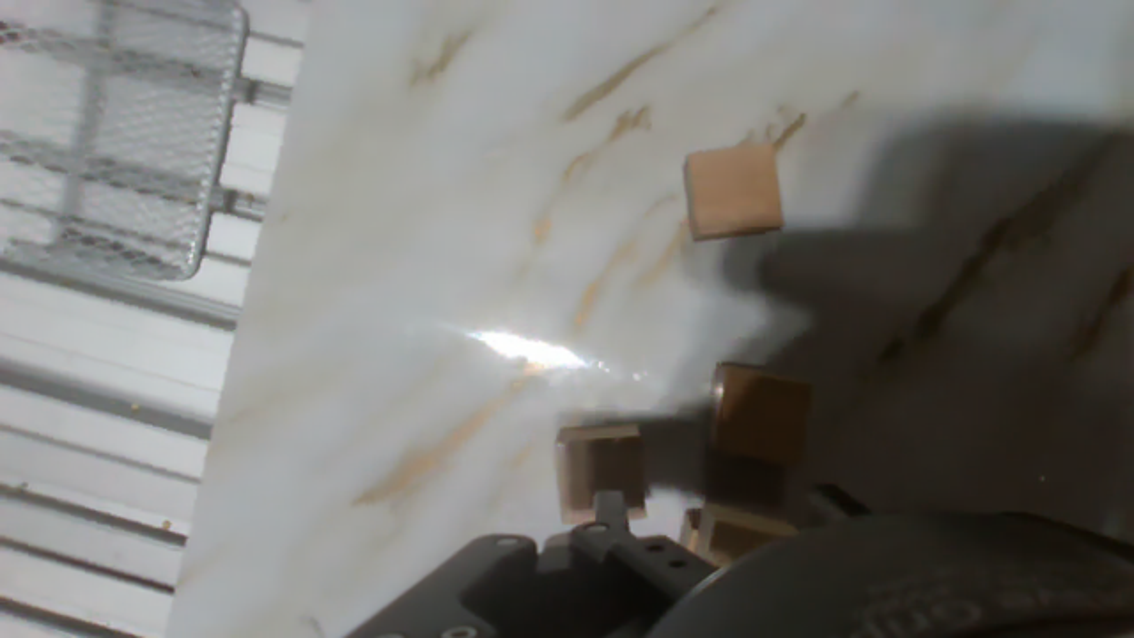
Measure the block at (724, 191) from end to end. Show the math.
True size ≈ 3.1 cm
Edge pixels: (688, 196), (778, 185)
Size in the image = √((778 - 688)² + (196 - 185)²) = 91 px
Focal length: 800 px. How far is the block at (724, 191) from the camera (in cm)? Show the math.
Distance = focal length · true size / size in the image = 800 · 3.1 / 91 = 27.3 cm
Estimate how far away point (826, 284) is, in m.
0.31
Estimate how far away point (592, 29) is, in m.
0.31
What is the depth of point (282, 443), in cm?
32.0
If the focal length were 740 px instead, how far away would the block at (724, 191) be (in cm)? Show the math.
Distance = focal length · true size / size in the image = 740 · 3.1 / 91 = 25.2 cm
